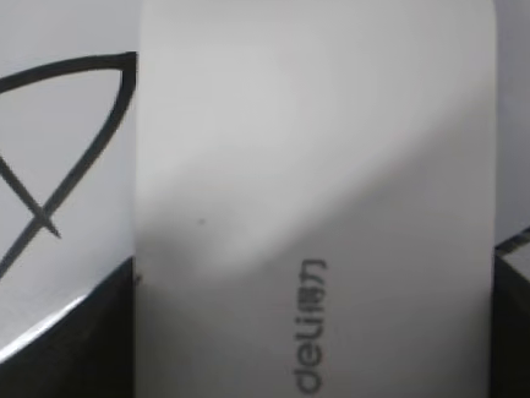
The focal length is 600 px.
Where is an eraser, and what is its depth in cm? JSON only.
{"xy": [312, 176], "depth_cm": 10.0}
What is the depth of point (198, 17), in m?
0.101
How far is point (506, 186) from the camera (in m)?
0.135
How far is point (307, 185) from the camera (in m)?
0.100
